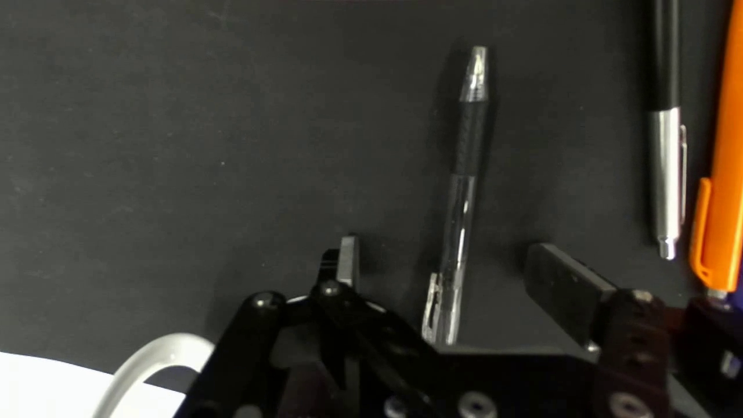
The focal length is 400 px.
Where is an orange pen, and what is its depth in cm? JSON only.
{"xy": [718, 218], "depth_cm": 13.7}
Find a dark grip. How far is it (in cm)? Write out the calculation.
Pixel: (473, 116)
Opposite edges: (466, 174), (474, 102)
Size in pixels = √((474 - 466)² + (174 - 102)²) = 72 px
True size ≈ 2.5 cm
Distance from the camera = focal length · true size / size in pixels = 400 · 2.5 / 72 = 13.9 cm
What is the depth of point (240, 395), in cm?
8.0
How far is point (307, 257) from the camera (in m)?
0.165
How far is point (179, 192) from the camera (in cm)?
15.4
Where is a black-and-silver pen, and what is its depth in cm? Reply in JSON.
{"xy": [666, 128], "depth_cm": 12.5}
